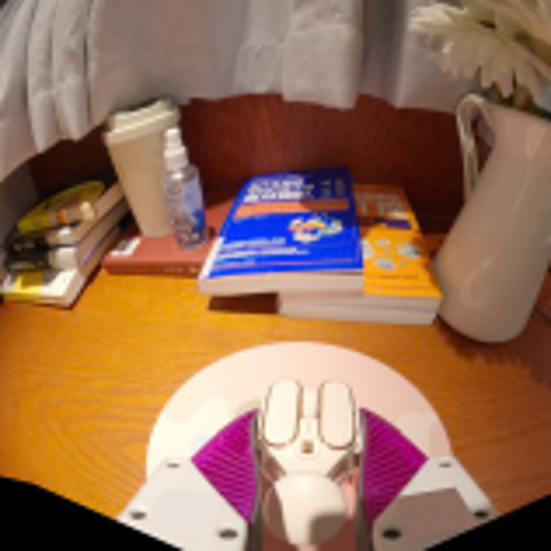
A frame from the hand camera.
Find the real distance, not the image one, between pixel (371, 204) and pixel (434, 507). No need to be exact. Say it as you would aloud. thirty-four centimetres
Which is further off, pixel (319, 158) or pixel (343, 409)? pixel (319, 158)
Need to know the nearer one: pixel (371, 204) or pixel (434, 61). pixel (434, 61)
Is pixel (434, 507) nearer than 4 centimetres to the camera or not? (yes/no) no
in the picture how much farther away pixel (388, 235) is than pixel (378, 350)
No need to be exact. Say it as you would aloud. six centimetres
